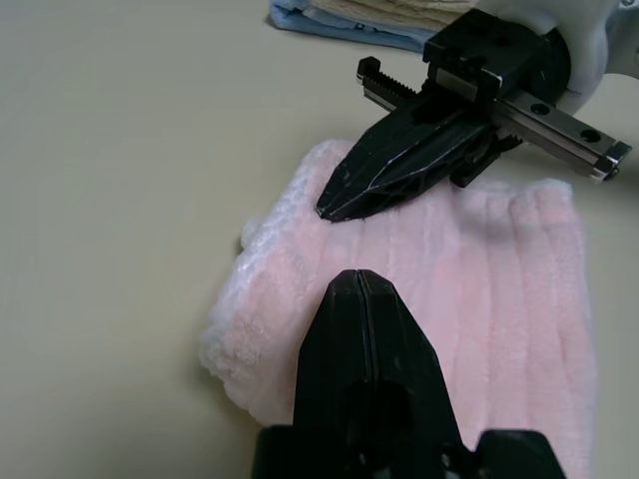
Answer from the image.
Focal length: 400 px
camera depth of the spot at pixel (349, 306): 97 mm.
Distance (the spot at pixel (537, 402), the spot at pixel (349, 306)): 91 mm.
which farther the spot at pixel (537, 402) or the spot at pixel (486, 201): The spot at pixel (486, 201).
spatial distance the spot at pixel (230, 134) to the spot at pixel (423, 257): 169 mm.
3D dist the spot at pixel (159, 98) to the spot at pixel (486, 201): 237 mm.
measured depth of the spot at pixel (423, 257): 165 mm.
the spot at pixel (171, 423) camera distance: 152 mm.
